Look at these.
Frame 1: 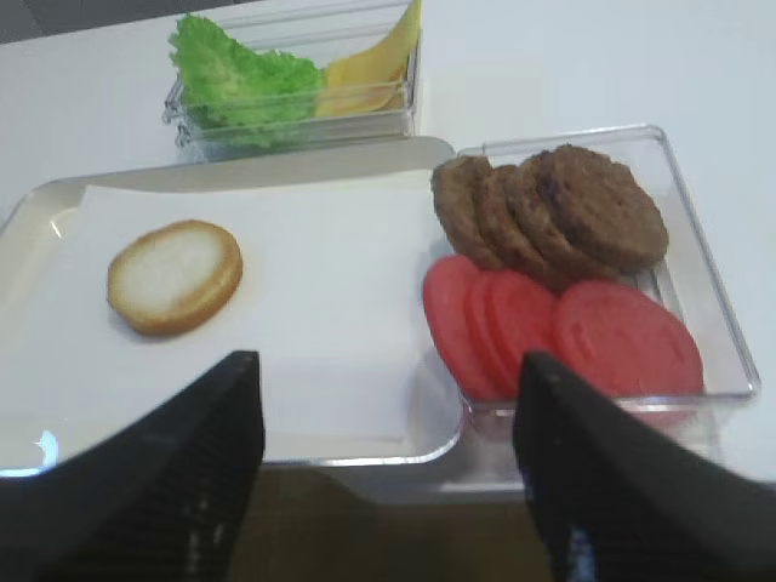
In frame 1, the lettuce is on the left.
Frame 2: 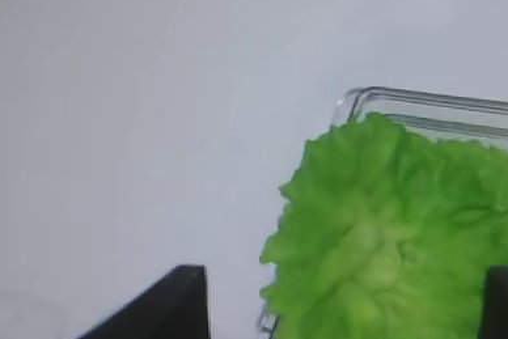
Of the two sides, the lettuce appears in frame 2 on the right.
